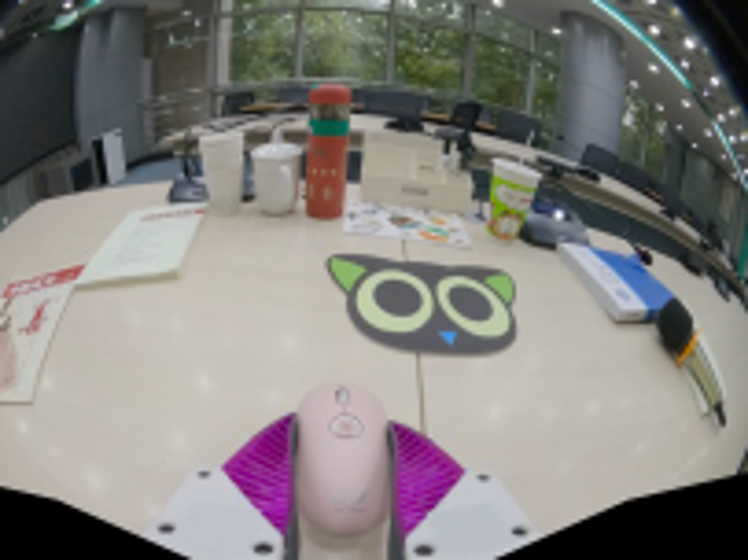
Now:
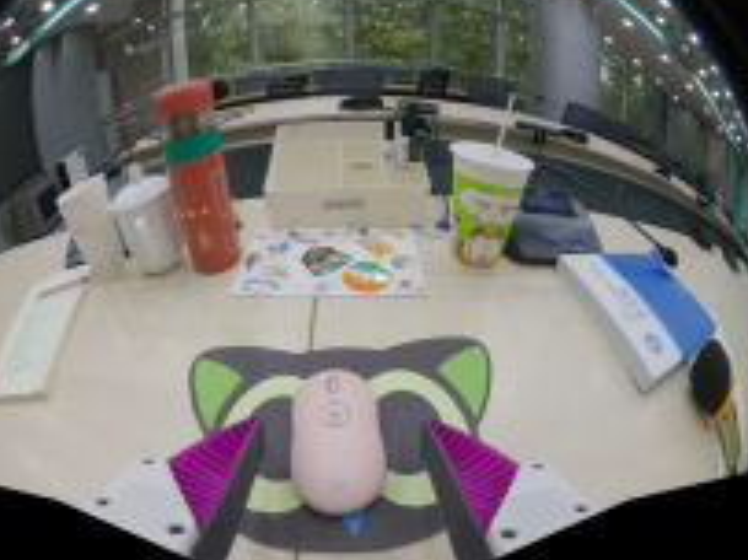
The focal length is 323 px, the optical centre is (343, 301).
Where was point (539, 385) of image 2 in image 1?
[545, 300]
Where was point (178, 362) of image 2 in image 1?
[313, 260]
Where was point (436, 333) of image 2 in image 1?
[480, 266]
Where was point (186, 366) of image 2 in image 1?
[321, 261]
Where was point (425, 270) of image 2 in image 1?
[470, 236]
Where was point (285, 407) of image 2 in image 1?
[397, 284]
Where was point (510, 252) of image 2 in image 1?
[524, 235]
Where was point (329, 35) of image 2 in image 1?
[366, 54]
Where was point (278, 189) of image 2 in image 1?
[370, 174]
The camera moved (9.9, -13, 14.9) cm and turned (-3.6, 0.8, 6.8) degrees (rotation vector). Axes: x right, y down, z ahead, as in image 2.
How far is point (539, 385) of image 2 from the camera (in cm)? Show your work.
Same point in image 1: (545, 300)
Lens distortion: too large to triangulate
Depth ~ 23.3 cm
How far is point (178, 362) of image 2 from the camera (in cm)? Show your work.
Same point in image 1: (313, 260)
Lens distortion: too large to triangulate
Depth ~ 26.2 cm
